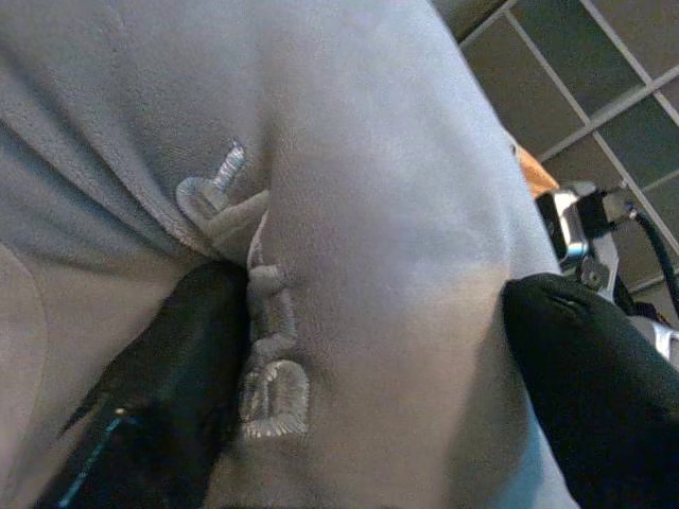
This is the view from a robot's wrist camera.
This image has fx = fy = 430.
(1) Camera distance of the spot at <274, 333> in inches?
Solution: 3.3 inches.
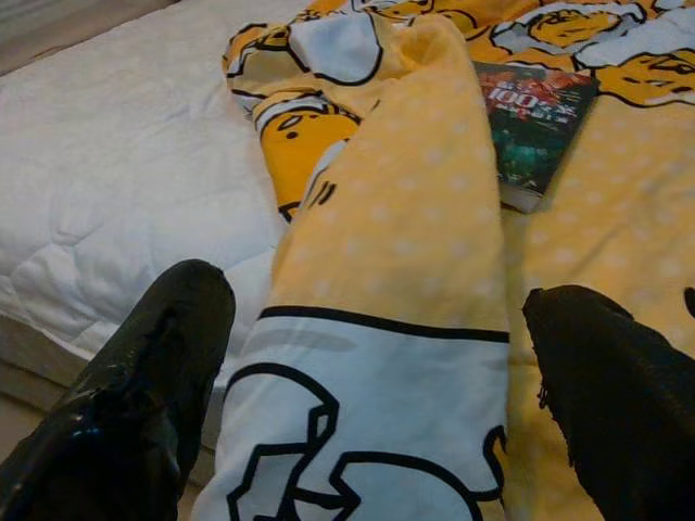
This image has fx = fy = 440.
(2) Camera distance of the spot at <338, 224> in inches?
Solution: 9.6 inches.
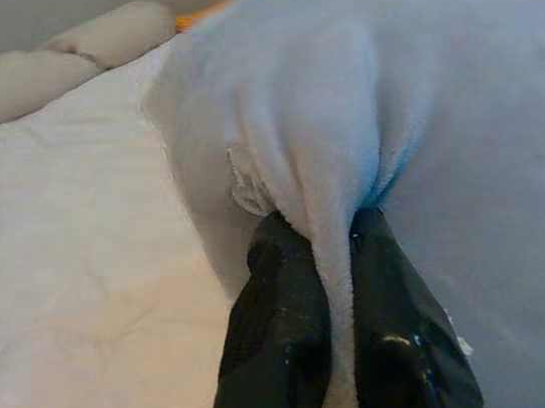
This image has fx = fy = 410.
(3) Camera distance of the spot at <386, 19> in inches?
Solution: 5.0 inches.
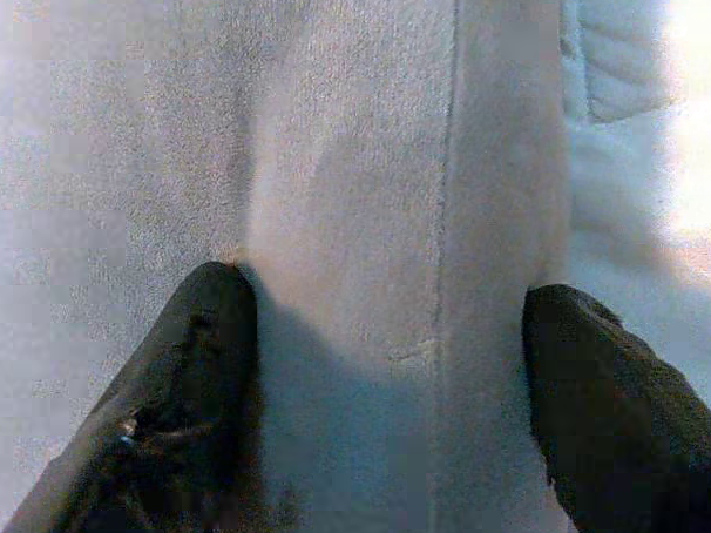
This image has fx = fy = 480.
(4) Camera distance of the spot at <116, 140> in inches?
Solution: 3.8 inches.
